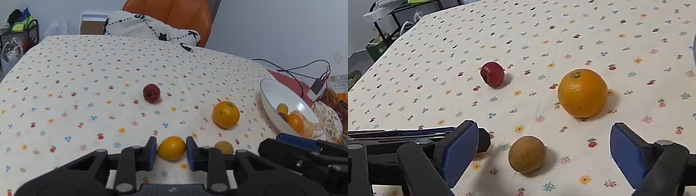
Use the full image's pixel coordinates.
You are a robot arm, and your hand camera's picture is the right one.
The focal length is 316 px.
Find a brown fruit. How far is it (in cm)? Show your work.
Pixel: (527, 154)
Edge pixels: (508, 155), (546, 155)
Apparent size = 546 - 508 = 38 px
Physical size ≈ 2.7 cm
Depth = focal length × physical size / apparent size = 316 × 2.7 / 38 = 22.5 cm
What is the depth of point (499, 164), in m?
0.24
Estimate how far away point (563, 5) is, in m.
0.45
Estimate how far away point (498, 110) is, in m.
0.29
